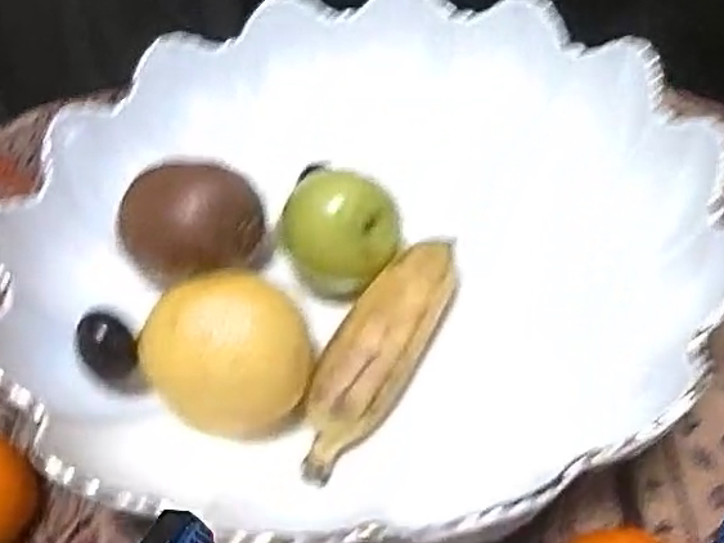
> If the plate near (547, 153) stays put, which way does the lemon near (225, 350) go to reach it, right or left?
Right
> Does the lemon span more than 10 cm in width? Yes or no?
No
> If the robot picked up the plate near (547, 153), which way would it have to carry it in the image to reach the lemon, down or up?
Down
